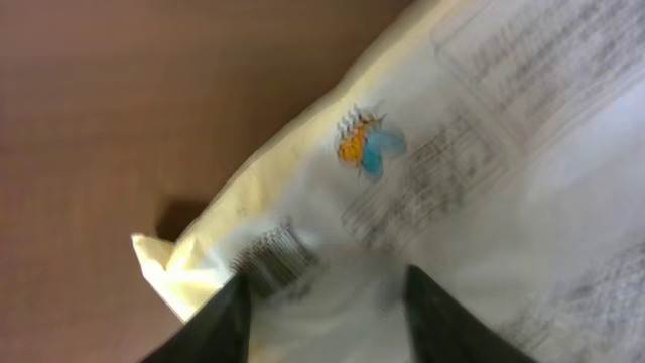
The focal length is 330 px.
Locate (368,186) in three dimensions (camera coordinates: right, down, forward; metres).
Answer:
(0.016, 0.002, 0.108)

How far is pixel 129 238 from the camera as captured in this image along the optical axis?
12.1cm

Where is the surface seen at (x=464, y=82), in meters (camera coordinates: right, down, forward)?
(0.049, -0.033, 0.110)

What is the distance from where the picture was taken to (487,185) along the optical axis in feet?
0.37

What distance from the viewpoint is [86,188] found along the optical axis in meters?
0.12

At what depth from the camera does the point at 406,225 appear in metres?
0.11

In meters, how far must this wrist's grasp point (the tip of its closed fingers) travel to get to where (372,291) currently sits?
0.02

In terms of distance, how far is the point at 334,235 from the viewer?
106 mm

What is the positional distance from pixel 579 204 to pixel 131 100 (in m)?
0.17

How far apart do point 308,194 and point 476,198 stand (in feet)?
0.19

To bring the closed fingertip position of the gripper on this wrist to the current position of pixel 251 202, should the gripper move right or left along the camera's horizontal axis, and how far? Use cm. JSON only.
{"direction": "left", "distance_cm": 2.2}

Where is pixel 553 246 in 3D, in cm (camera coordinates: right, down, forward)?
(8.0, 2.3, 11.1)

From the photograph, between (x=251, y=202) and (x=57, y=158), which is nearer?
(x=251, y=202)

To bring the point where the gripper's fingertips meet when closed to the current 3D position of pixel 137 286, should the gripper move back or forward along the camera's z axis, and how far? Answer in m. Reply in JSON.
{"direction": "forward", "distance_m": 0.025}

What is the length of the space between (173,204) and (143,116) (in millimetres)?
36

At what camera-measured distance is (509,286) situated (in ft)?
0.36

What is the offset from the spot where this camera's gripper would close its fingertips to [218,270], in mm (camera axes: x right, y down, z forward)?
(-32, -6, 7)

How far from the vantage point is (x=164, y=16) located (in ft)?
0.41

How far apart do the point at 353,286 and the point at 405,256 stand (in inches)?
0.81

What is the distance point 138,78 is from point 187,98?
0.071ft

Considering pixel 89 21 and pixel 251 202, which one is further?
pixel 89 21

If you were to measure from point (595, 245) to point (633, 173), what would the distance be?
2.7 centimetres

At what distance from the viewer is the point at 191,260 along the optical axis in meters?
0.10

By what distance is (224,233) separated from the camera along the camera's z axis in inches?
4.04
